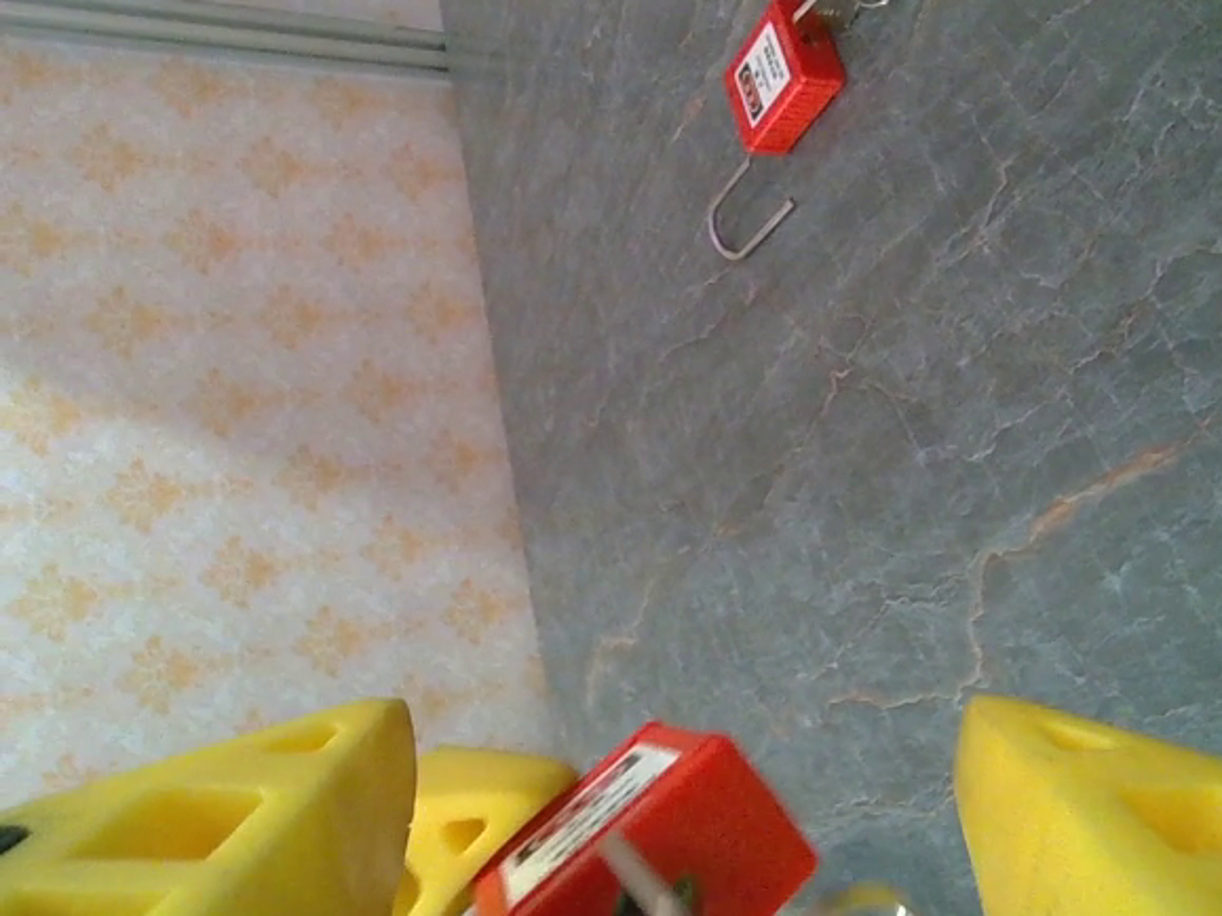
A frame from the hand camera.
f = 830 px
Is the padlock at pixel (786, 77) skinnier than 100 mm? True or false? True
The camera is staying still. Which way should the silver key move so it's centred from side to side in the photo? left
